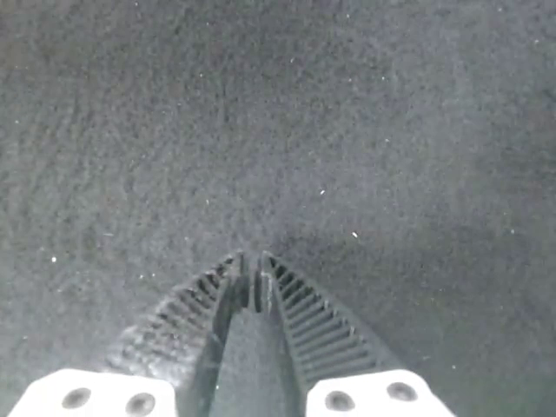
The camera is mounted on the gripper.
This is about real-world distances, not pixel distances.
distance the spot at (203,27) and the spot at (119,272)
approximately 9.2 cm
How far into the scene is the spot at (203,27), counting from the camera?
approximately 14.3 cm
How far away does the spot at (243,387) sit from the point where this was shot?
approximately 13.7 cm
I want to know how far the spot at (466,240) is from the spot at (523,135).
approximately 4.2 cm
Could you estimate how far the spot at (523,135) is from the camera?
approximately 13.9 cm
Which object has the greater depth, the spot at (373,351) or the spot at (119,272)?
the spot at (119,272)
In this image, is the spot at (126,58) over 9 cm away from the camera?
yes
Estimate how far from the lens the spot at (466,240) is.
approximately 14.1 cm
